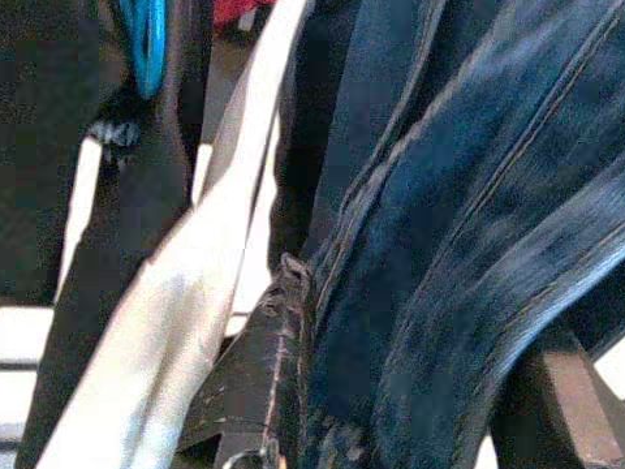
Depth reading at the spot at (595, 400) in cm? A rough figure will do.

6

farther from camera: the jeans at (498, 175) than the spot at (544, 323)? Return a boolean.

true

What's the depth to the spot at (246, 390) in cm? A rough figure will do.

7

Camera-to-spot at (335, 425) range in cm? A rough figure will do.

11

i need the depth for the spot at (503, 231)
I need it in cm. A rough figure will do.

9

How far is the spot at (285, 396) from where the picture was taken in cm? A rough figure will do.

7

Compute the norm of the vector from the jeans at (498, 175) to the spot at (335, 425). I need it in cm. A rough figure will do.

6

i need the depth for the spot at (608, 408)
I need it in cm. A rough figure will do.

6

